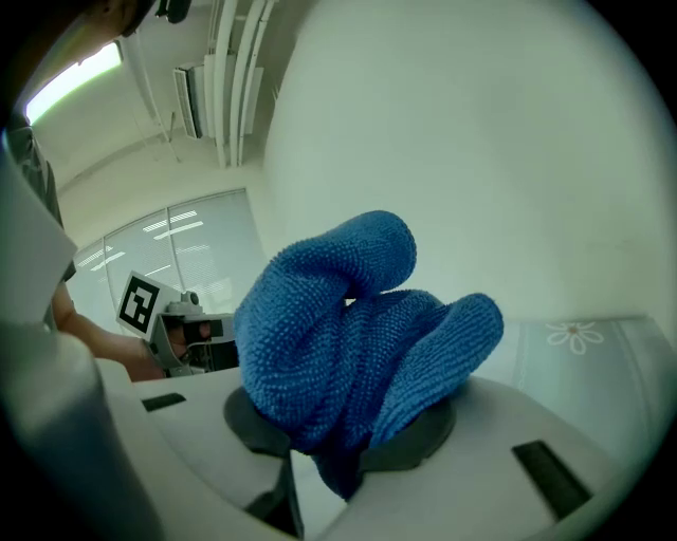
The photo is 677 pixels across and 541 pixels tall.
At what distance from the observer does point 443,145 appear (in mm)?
313

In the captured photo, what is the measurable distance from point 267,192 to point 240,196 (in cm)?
34.5

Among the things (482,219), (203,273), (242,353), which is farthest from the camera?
(203,273)

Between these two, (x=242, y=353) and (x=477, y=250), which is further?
(x=477, y=250)

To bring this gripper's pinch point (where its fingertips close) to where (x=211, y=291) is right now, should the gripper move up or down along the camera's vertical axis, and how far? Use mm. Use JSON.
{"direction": "down", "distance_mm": 201}

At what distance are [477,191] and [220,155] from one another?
239.4 cm

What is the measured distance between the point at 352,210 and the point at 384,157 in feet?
0.903

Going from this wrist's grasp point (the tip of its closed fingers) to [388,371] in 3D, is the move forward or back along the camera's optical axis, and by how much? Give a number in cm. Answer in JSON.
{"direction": "back", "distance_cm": 5.2}

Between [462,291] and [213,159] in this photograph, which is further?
[213,159]

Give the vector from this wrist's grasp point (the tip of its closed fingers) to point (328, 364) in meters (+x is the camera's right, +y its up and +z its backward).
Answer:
(0.003, 0.020, 0.056)

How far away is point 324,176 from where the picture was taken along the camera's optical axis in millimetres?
795

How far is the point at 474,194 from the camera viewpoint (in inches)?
12.00

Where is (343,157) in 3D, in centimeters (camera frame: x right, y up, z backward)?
(1.6, 50.1, -63.3)

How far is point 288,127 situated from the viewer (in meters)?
0.948

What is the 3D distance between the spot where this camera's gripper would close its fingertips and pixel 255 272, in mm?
1972

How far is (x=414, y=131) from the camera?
0.356 meters

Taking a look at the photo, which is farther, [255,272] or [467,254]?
[255,272]

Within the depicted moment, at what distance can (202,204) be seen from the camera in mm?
1520

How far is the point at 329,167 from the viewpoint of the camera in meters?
0.731

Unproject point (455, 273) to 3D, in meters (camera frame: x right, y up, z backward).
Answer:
(0.342, -0.011, -0.412)

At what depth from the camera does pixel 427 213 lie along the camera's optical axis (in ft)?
1.410

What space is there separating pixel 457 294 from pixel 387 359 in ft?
1.654

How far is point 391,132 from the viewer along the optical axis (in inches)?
16.20

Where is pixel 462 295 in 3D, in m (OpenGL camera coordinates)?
(0.370, -0.078, -0.408)

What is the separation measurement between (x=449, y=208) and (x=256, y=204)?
2096 mm

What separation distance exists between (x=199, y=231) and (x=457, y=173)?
2.307 metres

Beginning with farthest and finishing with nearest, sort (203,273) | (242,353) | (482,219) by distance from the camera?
(203,273)
(482,219)
(242,353)
